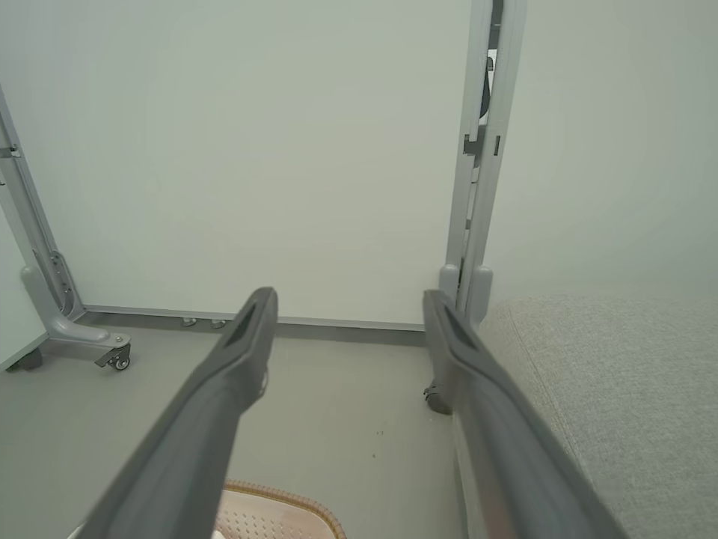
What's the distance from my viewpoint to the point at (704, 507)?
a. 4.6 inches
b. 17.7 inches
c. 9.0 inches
c
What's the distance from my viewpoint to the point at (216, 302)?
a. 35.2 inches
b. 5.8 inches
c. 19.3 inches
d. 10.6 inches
a
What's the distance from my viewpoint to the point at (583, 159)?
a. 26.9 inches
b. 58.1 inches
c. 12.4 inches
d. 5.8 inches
a
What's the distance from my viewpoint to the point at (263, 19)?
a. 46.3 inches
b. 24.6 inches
b
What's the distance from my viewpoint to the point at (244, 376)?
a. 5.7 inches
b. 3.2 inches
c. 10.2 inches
b
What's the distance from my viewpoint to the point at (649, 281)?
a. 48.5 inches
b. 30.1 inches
b
